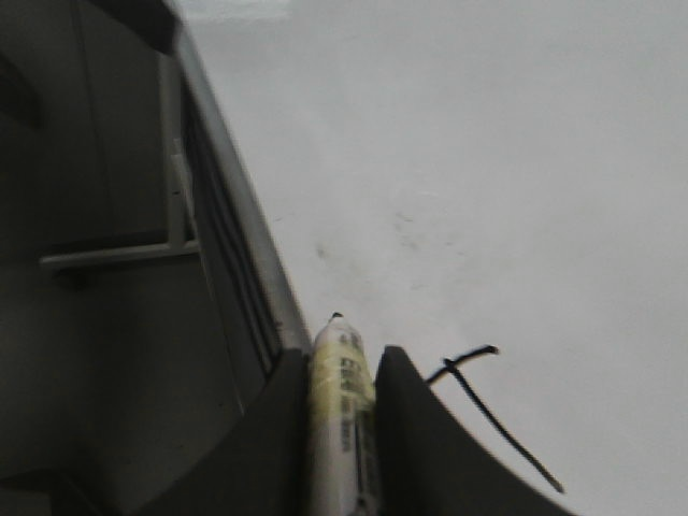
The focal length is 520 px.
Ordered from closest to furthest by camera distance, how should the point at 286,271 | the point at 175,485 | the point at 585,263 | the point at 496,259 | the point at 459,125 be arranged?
the point at 175,485 → the point at 585,263 → the point at 496,259 → the point at 459,125 → the point at 286,271

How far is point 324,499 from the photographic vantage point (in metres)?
0.078

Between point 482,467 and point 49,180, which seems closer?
point 482,467

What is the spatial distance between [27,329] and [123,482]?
0.446 meters

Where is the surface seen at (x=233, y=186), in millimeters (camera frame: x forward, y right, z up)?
(407, -89, 47)

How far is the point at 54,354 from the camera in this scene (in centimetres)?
123.1

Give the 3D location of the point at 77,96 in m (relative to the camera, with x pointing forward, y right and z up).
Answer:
(0.936, -0.477, 0.265)

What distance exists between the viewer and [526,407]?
0.255 meters

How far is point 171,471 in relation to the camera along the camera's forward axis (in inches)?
43.32

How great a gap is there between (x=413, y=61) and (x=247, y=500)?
0.346 meters

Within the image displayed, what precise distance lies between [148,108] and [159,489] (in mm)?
757

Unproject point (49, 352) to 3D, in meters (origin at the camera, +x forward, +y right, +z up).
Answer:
(1.233, -0.693, -0.244)

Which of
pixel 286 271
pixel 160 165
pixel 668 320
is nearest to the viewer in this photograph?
pixel 668 320

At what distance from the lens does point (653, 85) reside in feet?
0.895

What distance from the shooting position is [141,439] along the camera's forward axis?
3.739ft

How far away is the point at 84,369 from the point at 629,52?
4.141 ft

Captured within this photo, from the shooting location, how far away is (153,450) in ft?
3.692

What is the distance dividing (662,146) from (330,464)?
0.828ft

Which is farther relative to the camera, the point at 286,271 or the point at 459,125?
the point at 286,271

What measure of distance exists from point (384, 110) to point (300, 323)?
156 mm

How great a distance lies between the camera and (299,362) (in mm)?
104

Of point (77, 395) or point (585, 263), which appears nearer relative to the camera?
point (585, 263)

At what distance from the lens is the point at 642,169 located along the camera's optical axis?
10.36 inches
